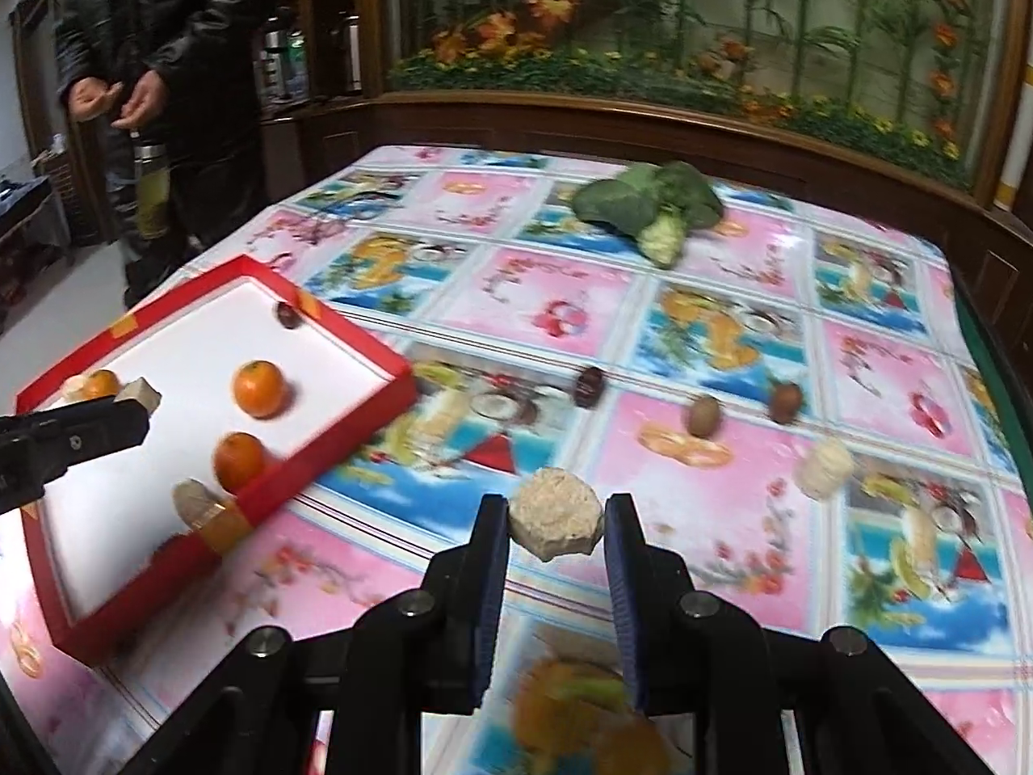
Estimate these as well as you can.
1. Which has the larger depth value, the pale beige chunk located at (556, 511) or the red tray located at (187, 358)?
the red tray
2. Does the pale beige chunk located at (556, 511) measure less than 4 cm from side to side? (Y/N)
Y
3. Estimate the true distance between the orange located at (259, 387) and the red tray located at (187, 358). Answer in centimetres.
roughly 12.3 cm
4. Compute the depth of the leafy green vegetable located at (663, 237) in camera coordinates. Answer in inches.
roughly 15.7 in
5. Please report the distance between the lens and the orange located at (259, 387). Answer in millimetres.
roughly 251 mm
